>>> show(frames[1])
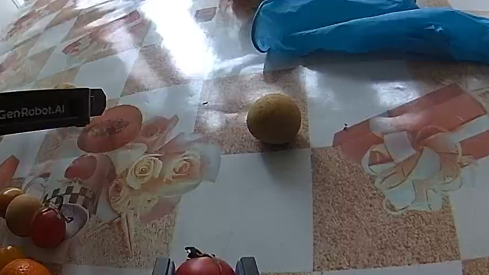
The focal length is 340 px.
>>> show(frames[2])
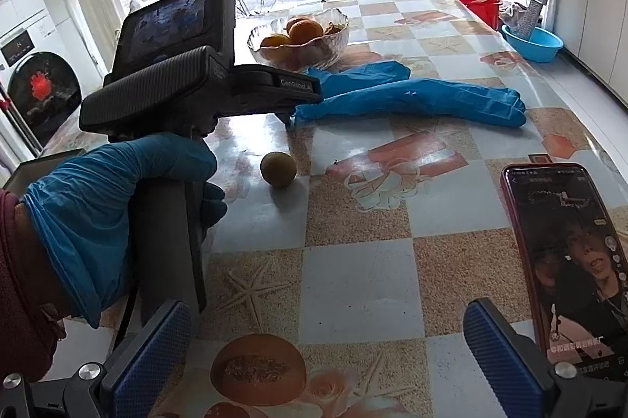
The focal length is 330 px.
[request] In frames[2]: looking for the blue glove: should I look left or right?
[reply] left
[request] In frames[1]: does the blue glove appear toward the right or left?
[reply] right
